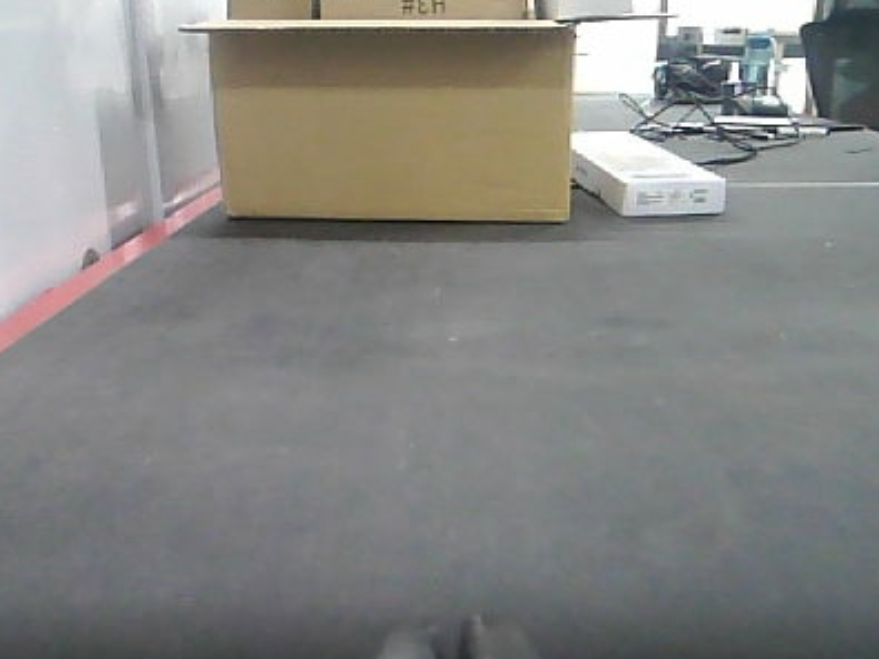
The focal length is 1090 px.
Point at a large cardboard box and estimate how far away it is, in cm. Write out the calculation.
Position in the image: (343, 119)
Endpoints: (216, 121), (570, 121)
Size in pixels = 570 − 216 = 354 px
Real size ≈ 44.3 cm
Distance from the camera = focal length × real size ÷ size in pixels = 1090 × 44.3 ÷ 354 = 136.4 cm
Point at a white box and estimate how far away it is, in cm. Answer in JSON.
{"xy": [630, 174], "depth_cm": 149.7}
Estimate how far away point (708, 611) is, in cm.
51.8
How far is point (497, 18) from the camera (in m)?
1.356
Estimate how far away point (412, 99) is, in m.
1.359
